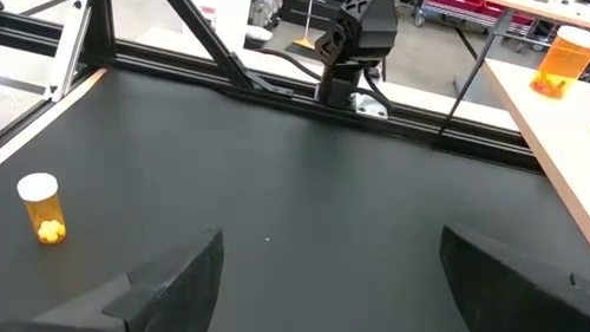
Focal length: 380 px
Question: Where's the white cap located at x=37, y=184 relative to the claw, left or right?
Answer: Left

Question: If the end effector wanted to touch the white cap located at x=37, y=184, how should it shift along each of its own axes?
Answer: Left 21.6 cm / down 5.8 cm / forward 18.2 cm

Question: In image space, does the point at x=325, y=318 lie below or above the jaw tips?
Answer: Below

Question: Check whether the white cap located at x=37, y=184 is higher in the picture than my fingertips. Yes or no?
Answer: Yes

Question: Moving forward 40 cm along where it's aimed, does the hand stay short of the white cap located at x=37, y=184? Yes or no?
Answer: No

